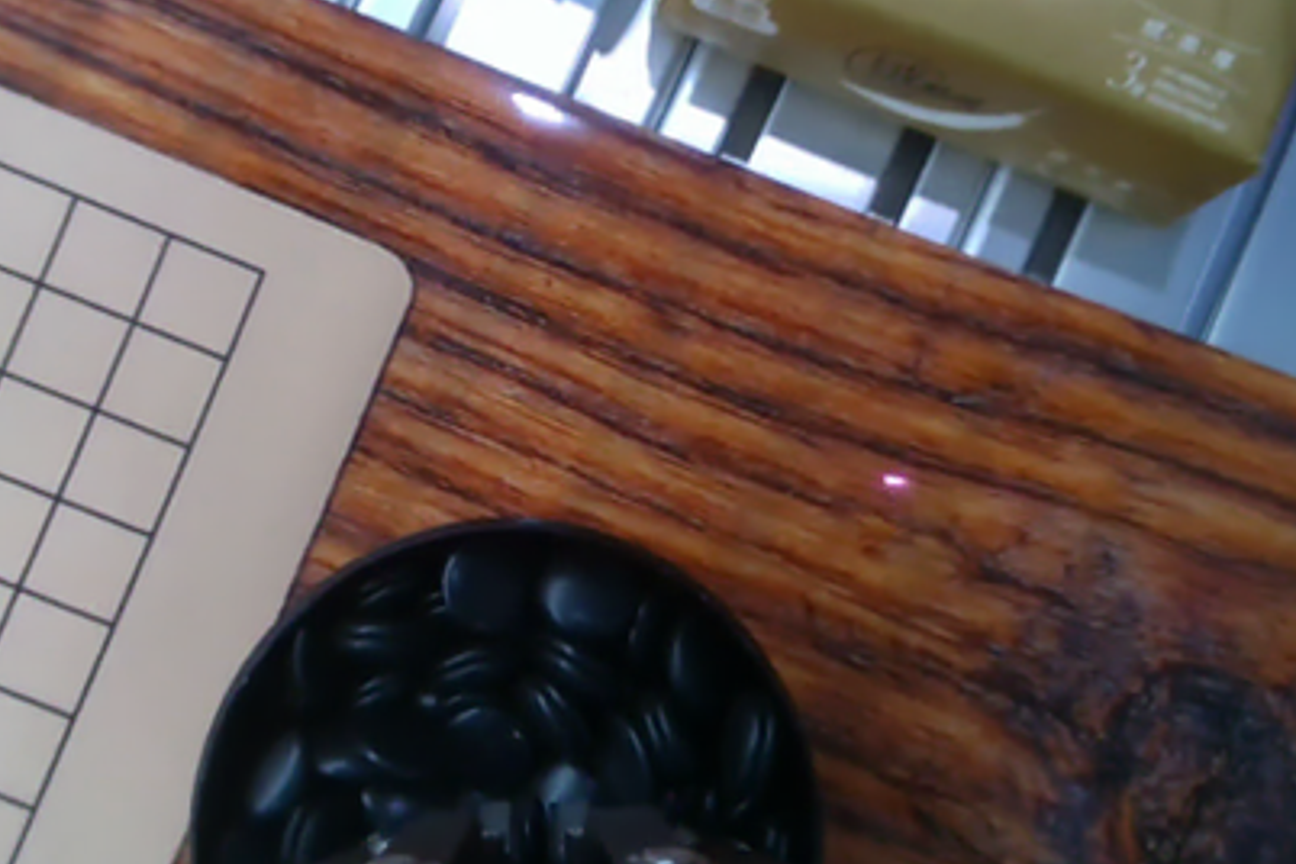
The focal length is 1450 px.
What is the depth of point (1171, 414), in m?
0.351
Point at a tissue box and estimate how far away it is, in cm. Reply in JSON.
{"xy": [1059, 24], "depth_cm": 30.0}
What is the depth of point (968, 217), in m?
0.355
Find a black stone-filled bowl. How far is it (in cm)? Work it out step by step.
Position in the image: (507, 665)
Edges: (217, 721), (780, 685)
Span in the image = sqrt((780 - 217)^2 + (721 - 685)^2) = 564 px
Actual span: about 11.5 cm
Distance from the camera = focal length * actual span / span in the image = 1450 * 11.5 / 564 = 29.6 cm
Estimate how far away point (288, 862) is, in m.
0.301
